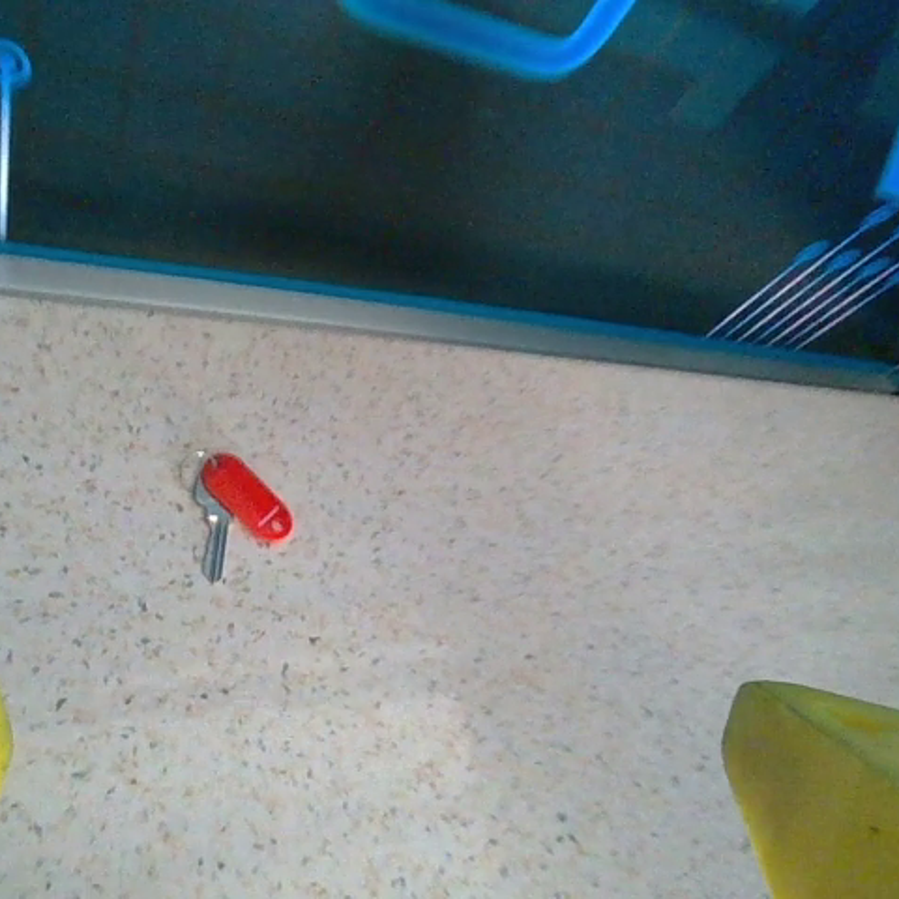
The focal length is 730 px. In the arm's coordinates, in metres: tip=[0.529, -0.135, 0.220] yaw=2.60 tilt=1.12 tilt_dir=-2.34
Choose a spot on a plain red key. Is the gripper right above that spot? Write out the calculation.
Plain red key: at (246, 499)
Spot straight below the gripper: (116, 849)
Offset right in the picture ~ 0.030 m
Offset up in the picture ~ 0.139 m
Picture right, in the arm's axes = (cos(yaw), sin(yaw)) = (cos(2.60), sin(2.60)) = (-0.857, 0.516)
Picture up, in the arm's axes = (-sin(yaw), cos(yaw)) = (-0.516, -0.857)
Move = offset right * picture right + offset up * picture up = 0.030 * (-0.857, 0.516) + 0.139 * (-0.516, -0.857) = (-0.097, -0.104) m
Target = tip + move = (0.529, -0.135) + (-0.097, -0.104) = (0.432, -0.239) m
Length of the move = sqrt((-0.097)**2 + (-0.104)**2) = 0.142 m
Lined up (within 0.02 m)? 0.142 >= 0.02, so no
